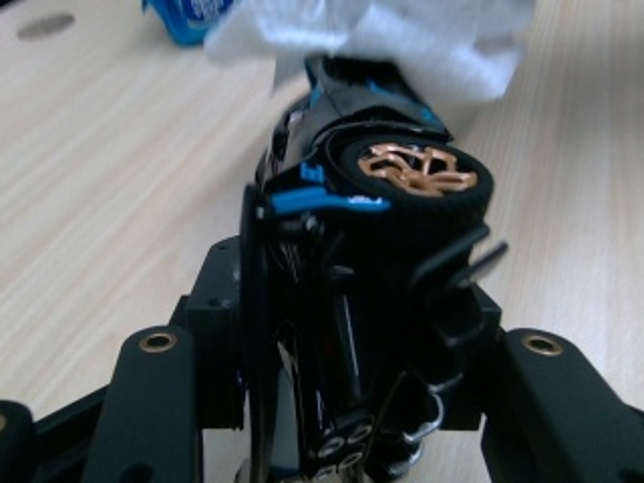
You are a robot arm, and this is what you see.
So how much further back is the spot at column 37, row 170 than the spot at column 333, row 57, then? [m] 0.113 m
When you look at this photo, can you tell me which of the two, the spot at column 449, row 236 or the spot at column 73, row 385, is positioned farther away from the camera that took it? The spot at column 73, row 385
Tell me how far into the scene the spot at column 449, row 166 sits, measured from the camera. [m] 0.075 m
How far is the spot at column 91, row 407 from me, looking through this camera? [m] 0.065 m
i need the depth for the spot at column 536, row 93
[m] 0.230 m
